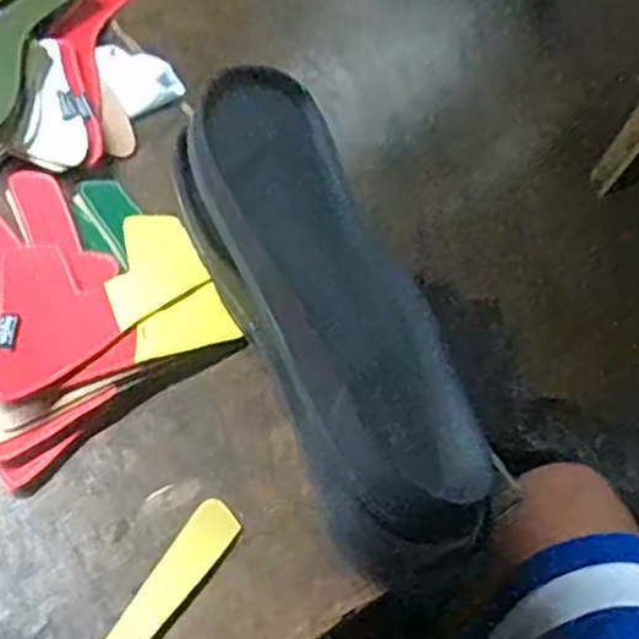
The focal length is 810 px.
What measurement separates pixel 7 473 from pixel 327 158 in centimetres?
25.4

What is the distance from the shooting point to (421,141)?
1610 millimetres

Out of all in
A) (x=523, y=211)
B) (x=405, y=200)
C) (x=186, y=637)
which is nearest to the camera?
(x=186, y=637)

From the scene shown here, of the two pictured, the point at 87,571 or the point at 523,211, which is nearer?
the point at 87,571

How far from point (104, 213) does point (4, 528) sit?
0.205 metres

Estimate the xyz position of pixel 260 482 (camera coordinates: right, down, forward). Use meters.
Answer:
(-0.031, 0.086, 0.422)

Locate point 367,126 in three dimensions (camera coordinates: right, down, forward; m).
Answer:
(0.083, -0.358, 1.655)

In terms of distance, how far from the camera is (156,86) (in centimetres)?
56.1

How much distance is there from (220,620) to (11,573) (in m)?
0.107

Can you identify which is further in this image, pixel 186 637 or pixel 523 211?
pixel 523 211

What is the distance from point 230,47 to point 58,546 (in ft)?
5.792

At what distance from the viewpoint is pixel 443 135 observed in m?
1.598

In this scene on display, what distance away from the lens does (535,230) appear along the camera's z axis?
1.527 meters

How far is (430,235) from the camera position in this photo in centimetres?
169.5

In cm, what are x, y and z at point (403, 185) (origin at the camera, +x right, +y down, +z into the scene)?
(15.4, -25.0, 167.3)

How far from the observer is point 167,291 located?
45.5 centimetres

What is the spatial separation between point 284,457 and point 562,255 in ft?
3.989

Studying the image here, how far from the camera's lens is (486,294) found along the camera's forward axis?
1630 millimetres

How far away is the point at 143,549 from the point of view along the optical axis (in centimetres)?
39.4

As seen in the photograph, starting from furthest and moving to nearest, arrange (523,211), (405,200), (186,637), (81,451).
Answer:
(405,200) > (523,211) > (81,451) > (186,637)

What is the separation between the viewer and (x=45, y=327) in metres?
0.426
